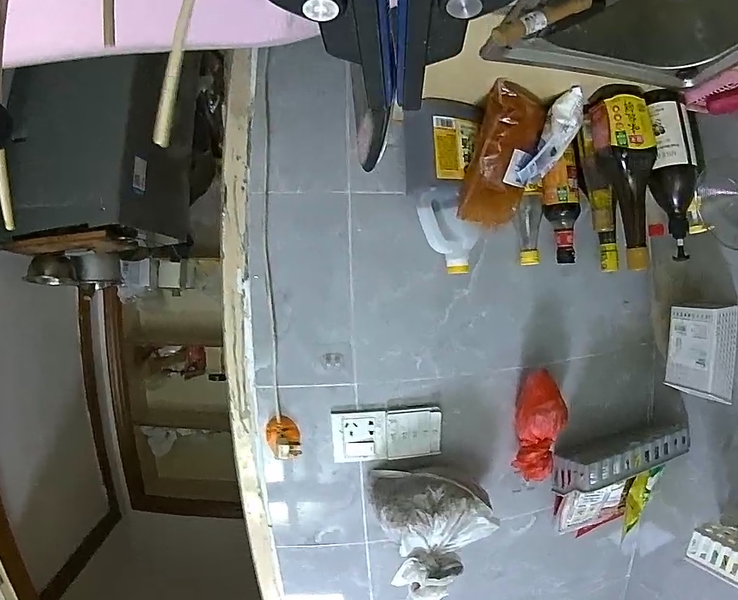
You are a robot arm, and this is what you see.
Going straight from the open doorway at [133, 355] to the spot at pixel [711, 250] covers 216.6 cm.
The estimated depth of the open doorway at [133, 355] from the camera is 192.0 cm.
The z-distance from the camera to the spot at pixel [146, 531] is 181.5 cm.
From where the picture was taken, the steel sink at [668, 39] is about 43.4 cm away.
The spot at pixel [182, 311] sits 199.7 cm from the camera.
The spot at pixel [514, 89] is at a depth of 54.3 cm.
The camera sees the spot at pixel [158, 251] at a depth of 176.6 cm.
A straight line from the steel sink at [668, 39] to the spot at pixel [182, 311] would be 206.2 cm long.
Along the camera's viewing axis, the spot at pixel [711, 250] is 60.4 cm out.
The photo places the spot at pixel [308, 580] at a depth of 70.9 cm.
